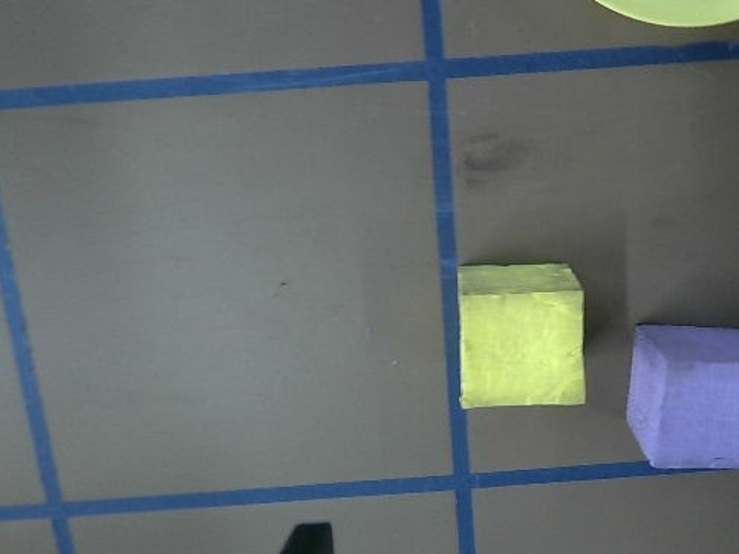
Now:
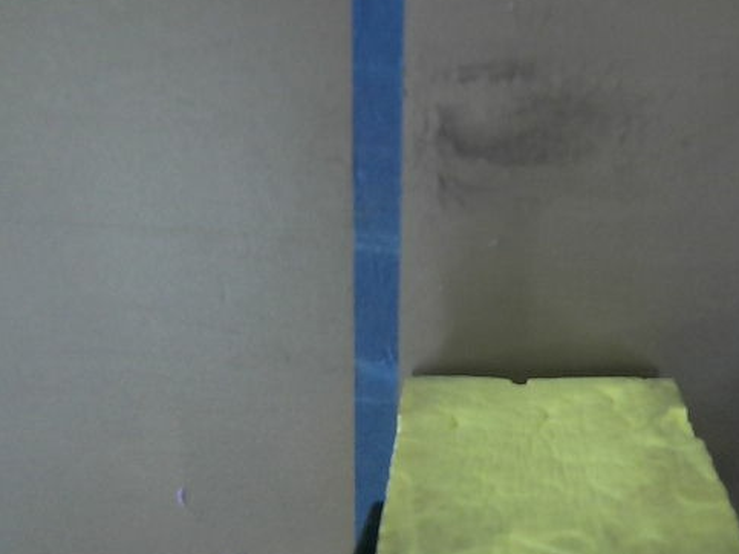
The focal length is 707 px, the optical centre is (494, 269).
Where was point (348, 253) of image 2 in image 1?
[433, 213]
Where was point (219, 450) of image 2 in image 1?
[385, 308]
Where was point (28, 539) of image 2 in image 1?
[300, 363]
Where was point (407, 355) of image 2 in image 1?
[460, 256]
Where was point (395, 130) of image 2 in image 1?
[448, 163]
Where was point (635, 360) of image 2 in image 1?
[554, 246]
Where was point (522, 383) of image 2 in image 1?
[507, 266]
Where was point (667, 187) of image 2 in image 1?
[554, 173]
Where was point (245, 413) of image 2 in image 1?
[395, 289]
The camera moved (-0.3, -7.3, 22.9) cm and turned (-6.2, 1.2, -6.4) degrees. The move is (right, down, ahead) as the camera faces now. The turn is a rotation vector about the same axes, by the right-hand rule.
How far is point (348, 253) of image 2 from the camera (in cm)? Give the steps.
Match in image 1: (433, 213)
Lens distortion: small
With the camera's turn undone = (433, 213) rotated by (6.2, -1.2, 6.4) degrees = (428, 128)
Shift in y = 128 - 253 = -125 px
Pixels from centre = 128 - 269 = -141 px
Depth = (focal length × move down - pixels from centre × move ahead) / shift = (707 × (-7.3) - (-141) × 22.9) / (-125) = (-5161.1 - (-3228.9)) / (-125) = -1932.2 / (-125) = 15.5 cm
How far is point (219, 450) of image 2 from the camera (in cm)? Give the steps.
Match in image 1: (385, 308)
Lens distortion: small
With the camera's turn undone = (385, 308) rotated by (6.2, -1.2, 6.4) degrees = (370, 218)
Shift in y = 218 - 450 = -232 px
Pixels from centre = 218 - 269 = -51 px
Depth = (focal length × move down - pixels from centre × move ahead) / shift = (707 × (-7.3) - (-51) × 22.9) / (-232) = (-5161.1 - (-1167.9)) / (-232) = -3993.2 / (-232) = 17.2 cm
